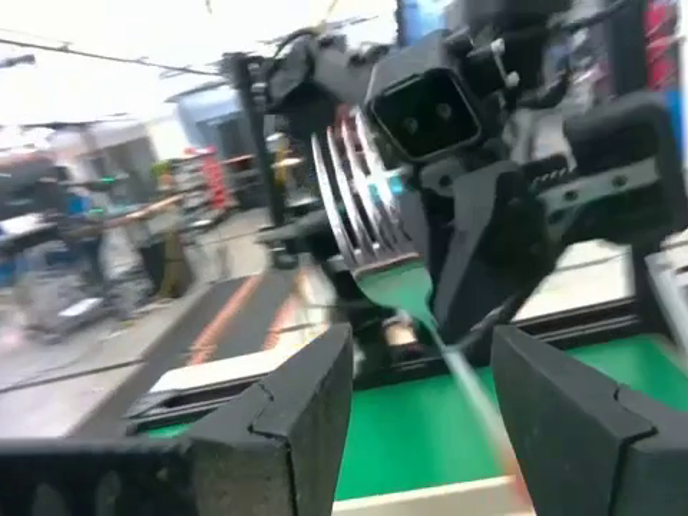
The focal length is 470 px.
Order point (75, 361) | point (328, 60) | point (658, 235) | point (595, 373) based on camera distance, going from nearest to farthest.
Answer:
point (595, 373) < point (658, 235) < point (328, 60) < point (75, 361)

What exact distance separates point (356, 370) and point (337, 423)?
1.851 ft

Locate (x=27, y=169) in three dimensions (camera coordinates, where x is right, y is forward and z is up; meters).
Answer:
(-2.868, 4.455, 0.802)

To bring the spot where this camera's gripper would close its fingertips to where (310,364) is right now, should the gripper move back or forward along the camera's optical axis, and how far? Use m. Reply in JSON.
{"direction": "back", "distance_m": 0.027}

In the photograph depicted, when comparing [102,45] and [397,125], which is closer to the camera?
[397,125]

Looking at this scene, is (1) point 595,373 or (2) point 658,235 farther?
(2) point 658,235

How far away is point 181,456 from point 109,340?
424.7cm

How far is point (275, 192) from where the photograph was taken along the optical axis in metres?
1.096

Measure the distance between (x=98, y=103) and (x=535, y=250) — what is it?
5.209 meters

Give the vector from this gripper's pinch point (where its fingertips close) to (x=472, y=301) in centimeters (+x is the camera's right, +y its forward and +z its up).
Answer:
(3.2, 7.5, 0.3)

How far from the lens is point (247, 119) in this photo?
1069 millimetres

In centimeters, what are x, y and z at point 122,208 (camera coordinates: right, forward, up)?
(-222.8, 488.4, 49.9)

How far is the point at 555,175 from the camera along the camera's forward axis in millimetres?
191

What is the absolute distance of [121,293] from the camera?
15.104ft

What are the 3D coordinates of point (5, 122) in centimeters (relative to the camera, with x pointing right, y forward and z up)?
(-293.8, 427.4, 117.8)

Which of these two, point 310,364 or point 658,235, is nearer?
point 310,364

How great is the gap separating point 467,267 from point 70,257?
196.56 inches

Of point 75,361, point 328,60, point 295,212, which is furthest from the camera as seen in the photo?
point 75,361

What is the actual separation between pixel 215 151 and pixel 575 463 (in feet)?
18.415

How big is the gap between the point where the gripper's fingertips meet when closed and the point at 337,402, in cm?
3.3

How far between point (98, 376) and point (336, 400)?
3618 mm

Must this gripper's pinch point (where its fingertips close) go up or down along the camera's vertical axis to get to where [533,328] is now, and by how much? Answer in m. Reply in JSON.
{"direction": "down", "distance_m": 0.078}

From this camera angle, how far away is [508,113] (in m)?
0.241

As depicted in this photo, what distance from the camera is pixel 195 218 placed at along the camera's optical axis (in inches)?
209.15

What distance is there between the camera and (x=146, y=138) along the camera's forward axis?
16.330 ft

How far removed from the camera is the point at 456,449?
479 mm

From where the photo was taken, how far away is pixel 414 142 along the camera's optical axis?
0.695 feet
